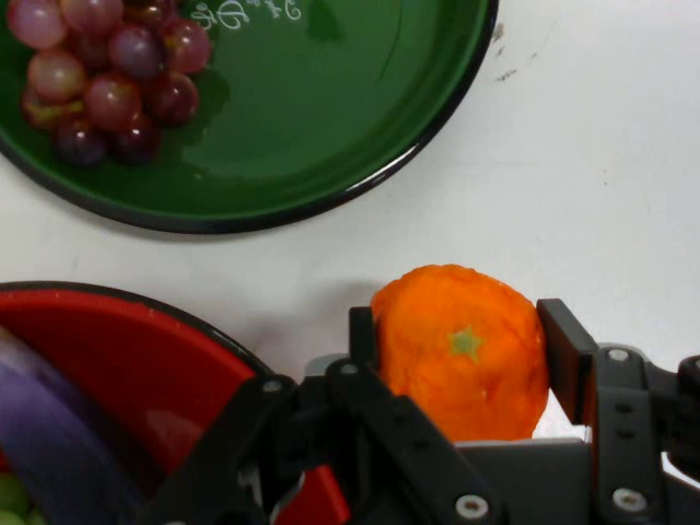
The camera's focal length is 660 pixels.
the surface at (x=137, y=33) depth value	0.239 m
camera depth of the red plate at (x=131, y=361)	0.243 m
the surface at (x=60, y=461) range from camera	0.212 m
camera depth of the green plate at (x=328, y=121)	0.277 m
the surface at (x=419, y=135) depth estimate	0.244 m
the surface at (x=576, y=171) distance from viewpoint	0.276 m
